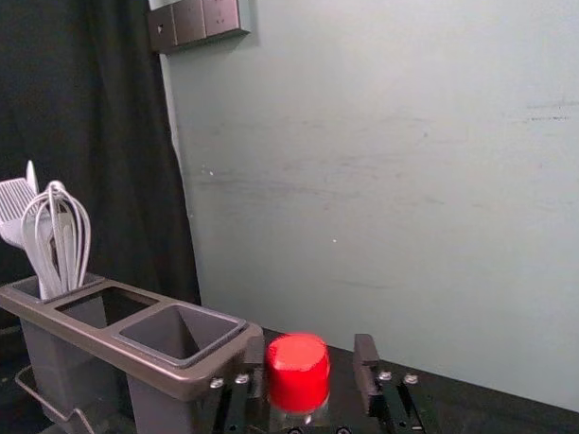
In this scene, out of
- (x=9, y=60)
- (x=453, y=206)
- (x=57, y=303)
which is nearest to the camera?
(x=57, y=303)

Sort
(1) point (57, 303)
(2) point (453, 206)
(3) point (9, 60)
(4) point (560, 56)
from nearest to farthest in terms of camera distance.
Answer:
(1) point (57, 303)
(4) point (560, 56)
(2) point (453, 206)
(3) point (9, 60)

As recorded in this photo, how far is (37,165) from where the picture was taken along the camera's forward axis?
74.5 centimetres

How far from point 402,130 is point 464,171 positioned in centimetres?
12.4

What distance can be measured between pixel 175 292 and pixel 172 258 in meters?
0.091

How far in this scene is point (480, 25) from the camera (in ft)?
1.802

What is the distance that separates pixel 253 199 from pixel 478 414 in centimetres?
59.6

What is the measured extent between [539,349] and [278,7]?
29.93 inches

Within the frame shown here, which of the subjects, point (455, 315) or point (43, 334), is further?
point (455, 315)

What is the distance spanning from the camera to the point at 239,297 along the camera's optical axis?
36.72 inches

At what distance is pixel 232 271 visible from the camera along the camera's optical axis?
0.927m

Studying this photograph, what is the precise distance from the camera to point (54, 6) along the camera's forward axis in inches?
28.43

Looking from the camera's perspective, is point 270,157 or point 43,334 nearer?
point 43,334

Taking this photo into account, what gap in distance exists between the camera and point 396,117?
0.642m

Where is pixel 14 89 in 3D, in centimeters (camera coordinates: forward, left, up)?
(70.1, 53.0, 24.6)

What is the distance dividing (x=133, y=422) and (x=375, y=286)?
0.509m

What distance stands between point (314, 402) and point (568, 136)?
56.9 cm

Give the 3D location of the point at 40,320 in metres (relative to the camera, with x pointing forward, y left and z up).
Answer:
(0.250, 0.170, -0.070)

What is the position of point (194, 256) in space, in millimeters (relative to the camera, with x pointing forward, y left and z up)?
(968, 248, -103)

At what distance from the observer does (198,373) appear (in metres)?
0.175

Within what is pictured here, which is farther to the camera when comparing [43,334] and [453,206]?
[453,206]

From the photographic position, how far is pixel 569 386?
1.997 ft

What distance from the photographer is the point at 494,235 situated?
0.610 meters
